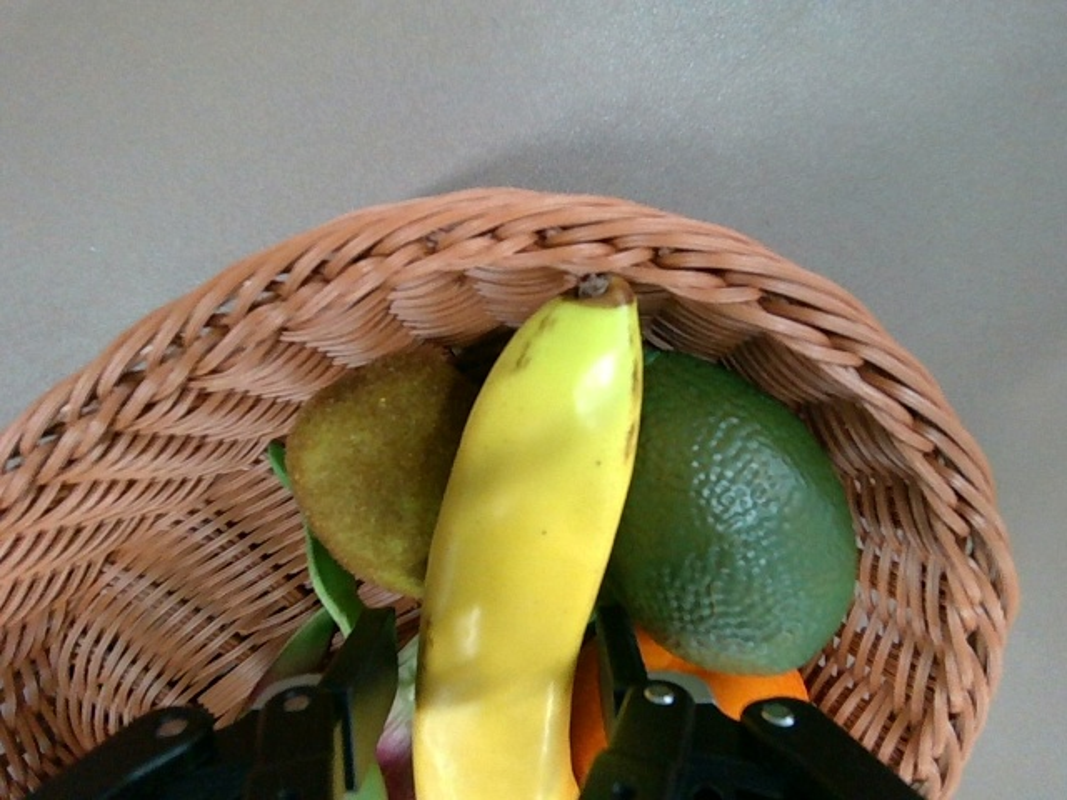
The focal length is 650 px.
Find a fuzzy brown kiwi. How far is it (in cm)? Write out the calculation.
Location: (375, 467)
Opposite edges: (342, 562), (400, 351)
Apparent size = sqrt((400 - 342)^2 + (562 - 351)^2) = 219 px
True size: about 5.5 cm
Depth = focal length * true size / apparent size = 650 * 5.5 / 219 = 16.3 cm
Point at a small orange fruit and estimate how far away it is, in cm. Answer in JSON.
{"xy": [756, 685], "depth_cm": 16.9}
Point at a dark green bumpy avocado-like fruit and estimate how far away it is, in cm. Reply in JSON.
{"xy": [734, 517], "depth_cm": 14.4}
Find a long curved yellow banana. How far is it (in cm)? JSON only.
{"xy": [534, 534], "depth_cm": 12.1}
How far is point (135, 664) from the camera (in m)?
0.221
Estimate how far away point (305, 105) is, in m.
0.180
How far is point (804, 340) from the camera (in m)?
0.131
